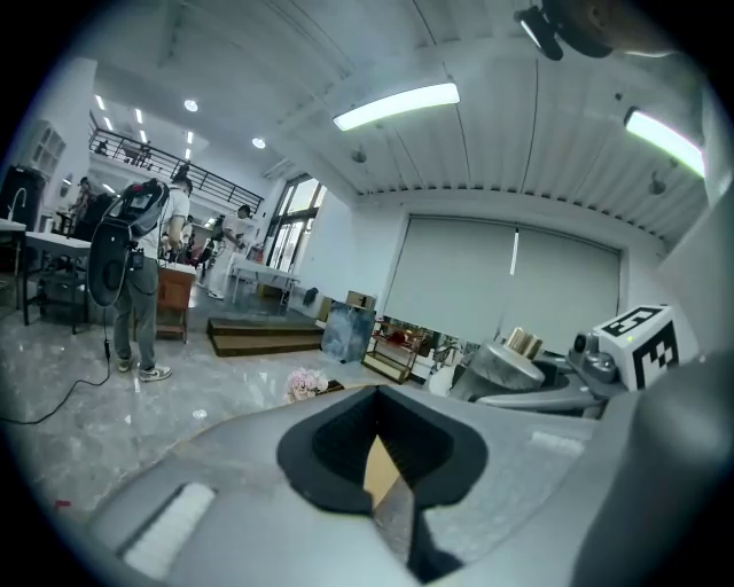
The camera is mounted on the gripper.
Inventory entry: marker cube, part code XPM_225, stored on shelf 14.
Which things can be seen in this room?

There are people, tables, ceiling lights, a window, a low wooden platform, pink flowers and a cube with black-and-white markers.

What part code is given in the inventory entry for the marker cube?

XPM_225

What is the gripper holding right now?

Nothing clearly visible.

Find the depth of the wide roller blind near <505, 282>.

1.91 meters

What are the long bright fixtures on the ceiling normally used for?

They are used to light up the room.

